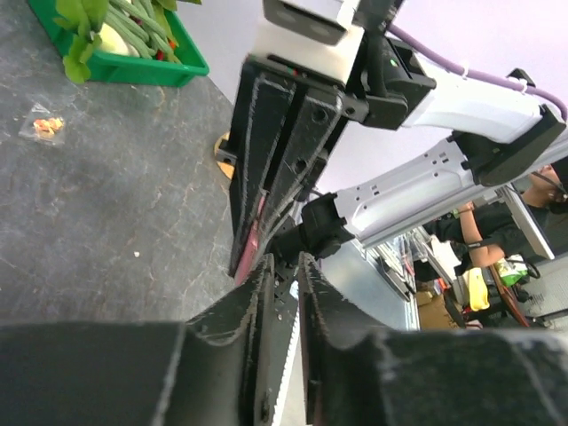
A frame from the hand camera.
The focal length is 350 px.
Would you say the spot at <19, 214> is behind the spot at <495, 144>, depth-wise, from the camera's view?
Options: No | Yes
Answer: No
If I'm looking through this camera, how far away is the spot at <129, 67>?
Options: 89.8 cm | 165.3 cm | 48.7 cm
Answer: 48.7 cm
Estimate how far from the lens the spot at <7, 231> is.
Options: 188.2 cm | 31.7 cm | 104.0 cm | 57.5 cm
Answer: 31.7 cm
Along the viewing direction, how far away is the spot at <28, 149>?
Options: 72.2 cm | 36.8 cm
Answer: 36.8 cm
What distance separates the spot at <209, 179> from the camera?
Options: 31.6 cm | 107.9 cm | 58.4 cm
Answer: 58.4 cm
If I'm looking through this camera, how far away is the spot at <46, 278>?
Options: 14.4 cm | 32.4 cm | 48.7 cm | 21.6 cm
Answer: 32.4 cm
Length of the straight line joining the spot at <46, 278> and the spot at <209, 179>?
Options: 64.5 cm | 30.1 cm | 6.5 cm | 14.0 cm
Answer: 30.1 cm
